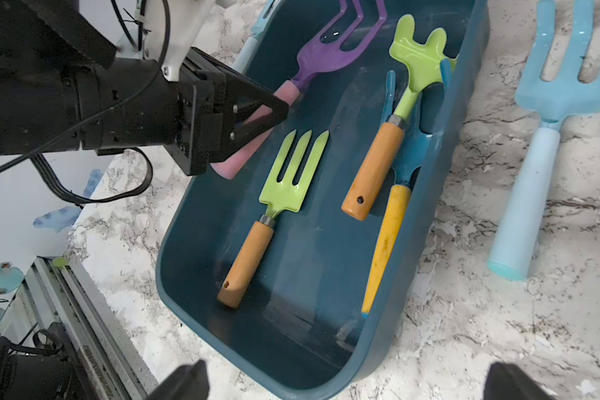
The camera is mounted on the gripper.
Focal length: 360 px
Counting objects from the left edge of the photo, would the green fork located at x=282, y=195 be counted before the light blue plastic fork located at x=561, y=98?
Yes

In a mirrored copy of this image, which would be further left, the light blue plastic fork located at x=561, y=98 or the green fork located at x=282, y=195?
The light blue plastic fork

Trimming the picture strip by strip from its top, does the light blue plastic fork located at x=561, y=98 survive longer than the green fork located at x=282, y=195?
No

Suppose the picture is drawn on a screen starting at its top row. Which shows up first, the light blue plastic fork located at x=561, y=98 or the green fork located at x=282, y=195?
The light blue plastic fork

